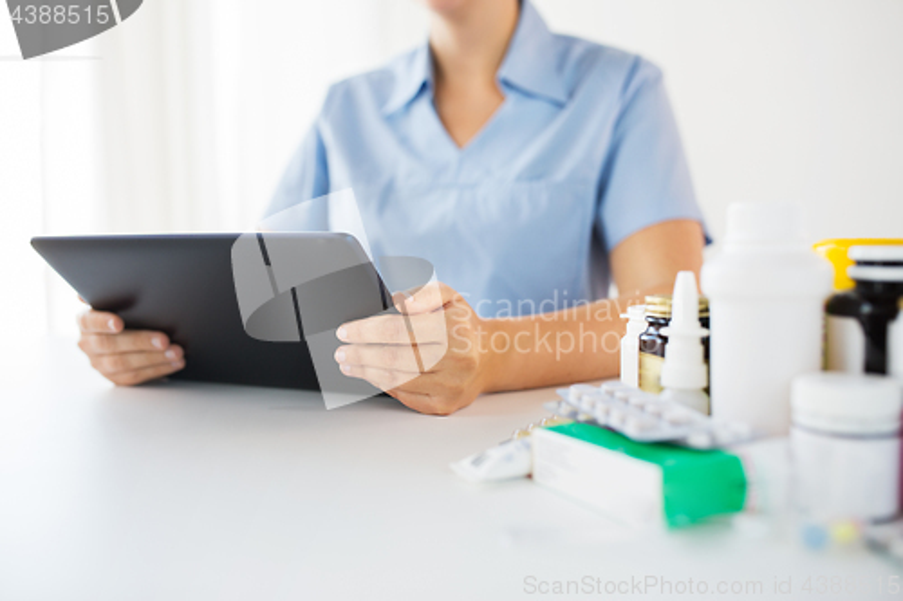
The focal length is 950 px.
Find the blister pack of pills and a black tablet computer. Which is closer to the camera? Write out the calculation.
Blister pack of pills: pixel (645, 416), depth ≈ 49.7 cm
Black tablet computer: pixel (230, 298), depth ≈ 72.5 cm
Compare the depths: 49.7 < 72.5
Answer: blister pack of pills
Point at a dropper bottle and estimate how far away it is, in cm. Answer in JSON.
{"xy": [685, 349], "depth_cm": 54.7}
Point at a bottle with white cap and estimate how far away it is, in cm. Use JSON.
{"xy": [763, 313], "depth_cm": 49.4}
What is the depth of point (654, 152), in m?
1.069
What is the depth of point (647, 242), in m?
1.032
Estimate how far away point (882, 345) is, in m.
0.471
